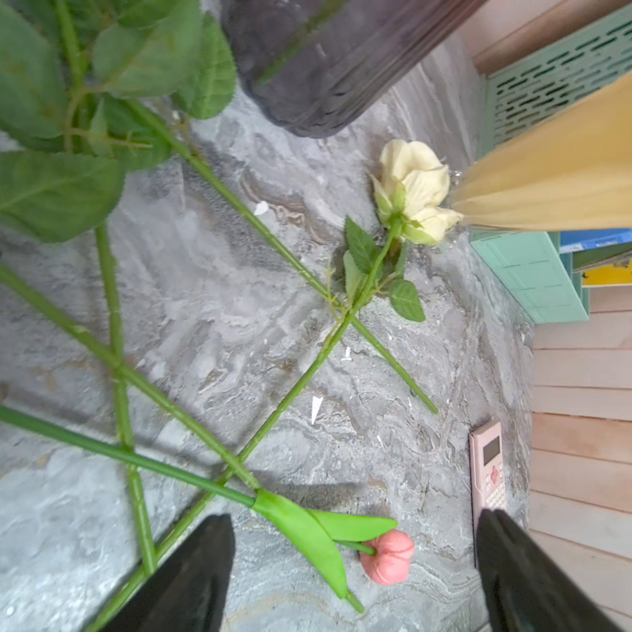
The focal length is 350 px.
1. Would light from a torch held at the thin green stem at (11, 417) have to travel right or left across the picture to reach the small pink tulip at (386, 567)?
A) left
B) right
B)
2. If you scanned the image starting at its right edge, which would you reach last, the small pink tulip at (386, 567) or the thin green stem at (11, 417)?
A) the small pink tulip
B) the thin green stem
B)
